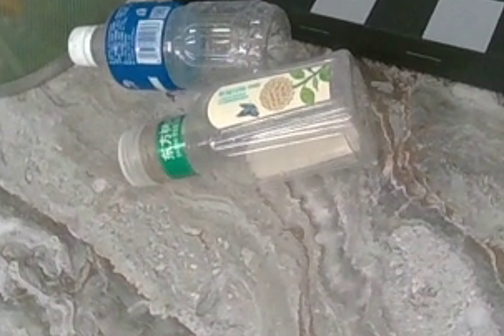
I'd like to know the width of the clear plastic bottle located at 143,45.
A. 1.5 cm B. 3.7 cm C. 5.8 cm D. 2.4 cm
C. 5.8 cm
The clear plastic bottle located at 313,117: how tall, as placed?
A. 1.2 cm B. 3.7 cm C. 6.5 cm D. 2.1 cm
C. 6.5 cm
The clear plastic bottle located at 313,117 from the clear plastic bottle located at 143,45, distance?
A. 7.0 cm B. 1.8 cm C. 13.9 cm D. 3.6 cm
C. 13.9 cm
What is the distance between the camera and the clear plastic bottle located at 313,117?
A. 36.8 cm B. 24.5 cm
A. 36.8 cm
